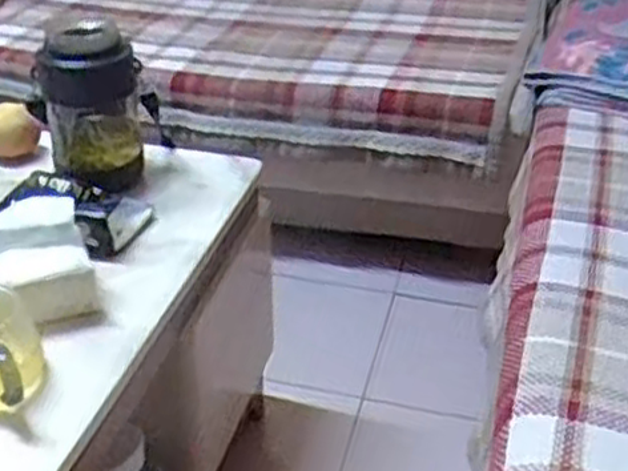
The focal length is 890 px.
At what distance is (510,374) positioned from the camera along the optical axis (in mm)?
966

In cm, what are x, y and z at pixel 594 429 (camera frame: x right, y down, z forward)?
(27.2, 18.8, 86.6)

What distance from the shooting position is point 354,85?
1.593m

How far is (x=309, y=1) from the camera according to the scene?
189.2 centimetres

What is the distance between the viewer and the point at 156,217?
106.0cm

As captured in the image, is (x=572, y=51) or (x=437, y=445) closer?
(x=437, y=445)

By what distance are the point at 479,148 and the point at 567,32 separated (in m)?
0.484

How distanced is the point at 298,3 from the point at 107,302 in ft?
3.706

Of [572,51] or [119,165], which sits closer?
[119,165]

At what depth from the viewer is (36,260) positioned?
86.0cm

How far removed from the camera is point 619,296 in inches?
42.39

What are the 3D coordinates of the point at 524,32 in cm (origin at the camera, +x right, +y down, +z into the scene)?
(46.9, -45.2, 198.0)

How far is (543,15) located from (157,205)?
51.93 inches

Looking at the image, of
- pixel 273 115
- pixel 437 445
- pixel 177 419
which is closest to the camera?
pixel 177 419

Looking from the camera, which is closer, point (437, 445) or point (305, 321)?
point (437, 445)

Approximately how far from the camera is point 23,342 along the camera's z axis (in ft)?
2.612

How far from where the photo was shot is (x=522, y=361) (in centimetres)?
96.1

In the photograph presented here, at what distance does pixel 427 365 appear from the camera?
1.765 metres

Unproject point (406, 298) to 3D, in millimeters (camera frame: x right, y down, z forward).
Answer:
(180, 123, 1727)

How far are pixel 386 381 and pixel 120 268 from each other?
0.897m

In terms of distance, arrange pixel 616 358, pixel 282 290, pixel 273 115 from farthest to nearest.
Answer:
pixel 282 290 > pixel 273 115 > pixel 616 358

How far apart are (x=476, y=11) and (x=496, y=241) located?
0.621 meters

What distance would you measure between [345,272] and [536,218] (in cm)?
59.2
